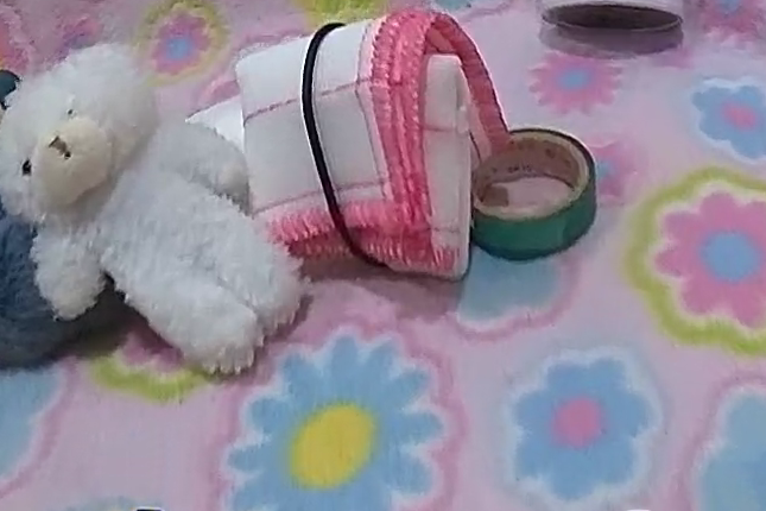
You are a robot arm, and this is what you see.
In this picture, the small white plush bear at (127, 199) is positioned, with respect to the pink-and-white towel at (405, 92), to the left.
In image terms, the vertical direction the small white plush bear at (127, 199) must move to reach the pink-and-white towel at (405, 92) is up.
